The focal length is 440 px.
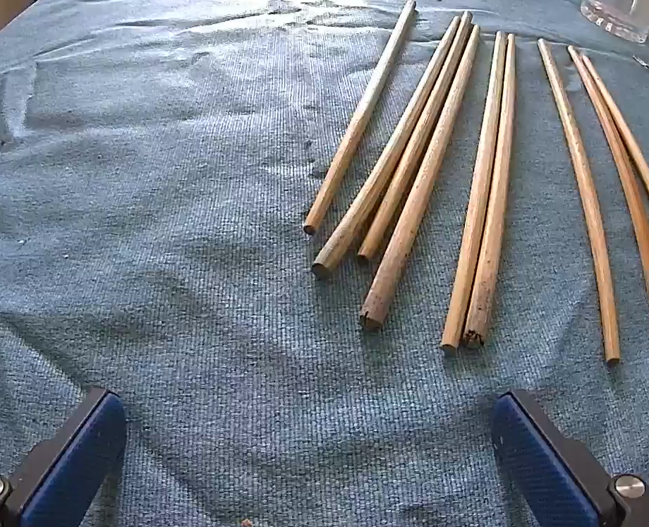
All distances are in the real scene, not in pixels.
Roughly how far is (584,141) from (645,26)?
285 mm

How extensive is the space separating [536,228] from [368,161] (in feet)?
0.234

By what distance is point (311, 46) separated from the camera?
23.0 cm

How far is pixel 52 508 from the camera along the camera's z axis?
6.4 centimetres

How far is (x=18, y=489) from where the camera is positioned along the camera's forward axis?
6.1 cm

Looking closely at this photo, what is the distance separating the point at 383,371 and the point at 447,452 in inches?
1.16

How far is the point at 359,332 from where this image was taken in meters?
0.126

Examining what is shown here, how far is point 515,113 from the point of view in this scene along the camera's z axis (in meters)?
0.199

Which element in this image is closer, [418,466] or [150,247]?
[418,466]

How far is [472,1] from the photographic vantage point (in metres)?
0.303

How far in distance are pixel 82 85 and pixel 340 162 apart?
169 mm

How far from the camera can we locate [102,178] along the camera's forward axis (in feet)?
0.536

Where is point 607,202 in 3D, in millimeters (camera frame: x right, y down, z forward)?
(128, -28, 164)

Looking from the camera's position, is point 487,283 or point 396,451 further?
point 487,283

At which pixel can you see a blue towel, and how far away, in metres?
(146, 192), 0.158 metres

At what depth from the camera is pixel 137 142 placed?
0.178 meters

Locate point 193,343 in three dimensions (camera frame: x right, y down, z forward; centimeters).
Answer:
(-3.8, 2.3, 12.2)

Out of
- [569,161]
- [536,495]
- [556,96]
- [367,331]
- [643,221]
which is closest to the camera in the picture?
[536,495]
